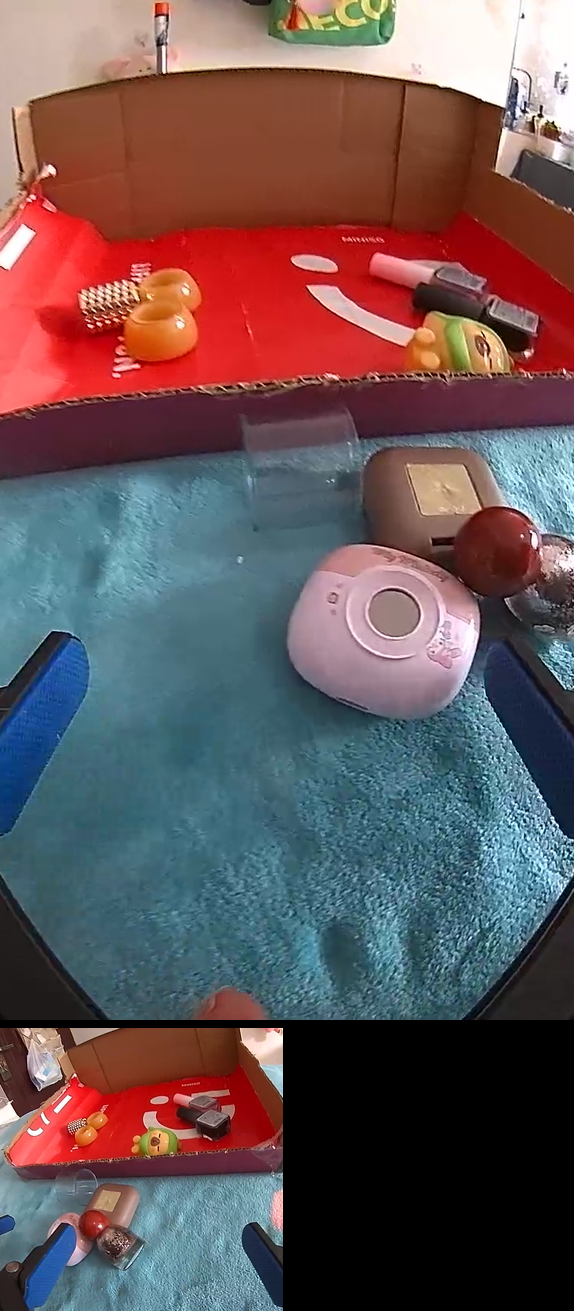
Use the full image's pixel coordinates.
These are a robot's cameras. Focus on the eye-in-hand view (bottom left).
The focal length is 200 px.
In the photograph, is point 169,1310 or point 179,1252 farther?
point 179,1252

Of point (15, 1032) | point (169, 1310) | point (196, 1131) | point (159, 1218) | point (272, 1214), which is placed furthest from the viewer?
point (15, 1032)

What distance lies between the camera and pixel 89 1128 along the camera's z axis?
0.986 feet

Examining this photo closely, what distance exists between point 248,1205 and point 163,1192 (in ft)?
0.268

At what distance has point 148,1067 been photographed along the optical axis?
14.56 inches

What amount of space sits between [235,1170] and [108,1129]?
205mm

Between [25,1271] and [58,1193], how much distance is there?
5.71 inches

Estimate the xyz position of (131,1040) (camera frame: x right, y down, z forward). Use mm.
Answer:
(-24, -250, 333)

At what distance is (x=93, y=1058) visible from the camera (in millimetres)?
379

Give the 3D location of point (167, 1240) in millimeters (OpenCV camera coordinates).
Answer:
(21, 59, 160)

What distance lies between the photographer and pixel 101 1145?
28.6 cm

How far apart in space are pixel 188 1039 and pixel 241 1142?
0.768 ft

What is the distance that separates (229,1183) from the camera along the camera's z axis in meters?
0.178

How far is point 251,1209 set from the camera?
151 millimetres

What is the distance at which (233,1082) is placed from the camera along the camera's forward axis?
1.005ft

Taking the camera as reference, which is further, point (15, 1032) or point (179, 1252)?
point (15, 1032)

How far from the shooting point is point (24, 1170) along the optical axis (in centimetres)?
26.1

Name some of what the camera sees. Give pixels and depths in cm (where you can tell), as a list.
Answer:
- cardboard tray (158, 1166): 18.7 cm
- clear cup (76, 1186)
- brown case (113, 1205): 18.2 cm
- green toy (158, 1142): 19.9 cm
- red ball cap (93, 1224): 15.3 cm
